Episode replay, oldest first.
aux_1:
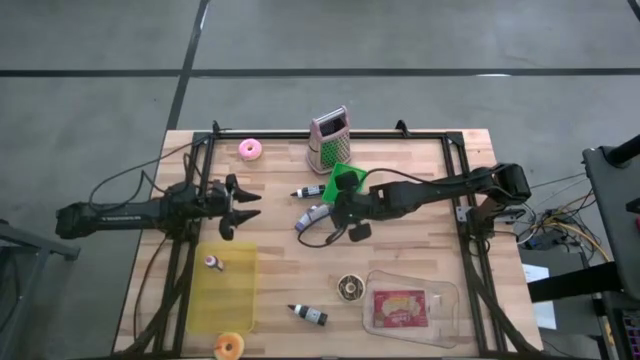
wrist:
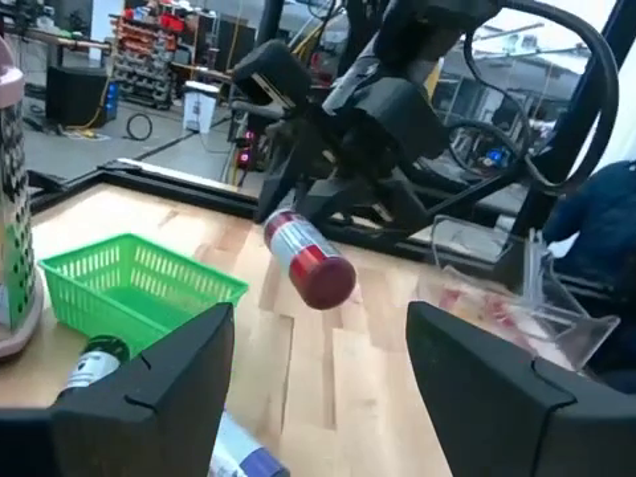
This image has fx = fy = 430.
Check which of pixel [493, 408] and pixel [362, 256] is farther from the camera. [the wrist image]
pixel [362, 256]

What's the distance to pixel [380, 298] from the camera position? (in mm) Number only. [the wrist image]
585

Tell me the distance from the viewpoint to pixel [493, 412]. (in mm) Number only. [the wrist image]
73

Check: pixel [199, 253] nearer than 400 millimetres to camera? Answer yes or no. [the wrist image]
no

